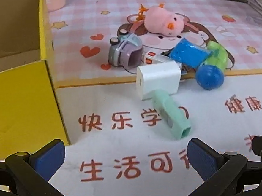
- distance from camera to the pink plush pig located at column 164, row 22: 39.4 centimeters
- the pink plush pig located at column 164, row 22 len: 7.7 centimeters
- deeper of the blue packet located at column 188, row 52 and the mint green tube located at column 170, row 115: the blue packet
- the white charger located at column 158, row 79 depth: 27.1 centimeters
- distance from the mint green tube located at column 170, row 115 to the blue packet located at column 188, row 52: 9.8 centimeters
